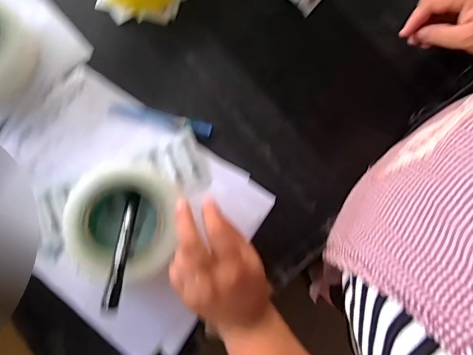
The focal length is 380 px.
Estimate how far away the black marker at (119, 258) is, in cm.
39.6
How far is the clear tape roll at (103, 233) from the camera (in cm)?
42.2
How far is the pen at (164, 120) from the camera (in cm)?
47.0
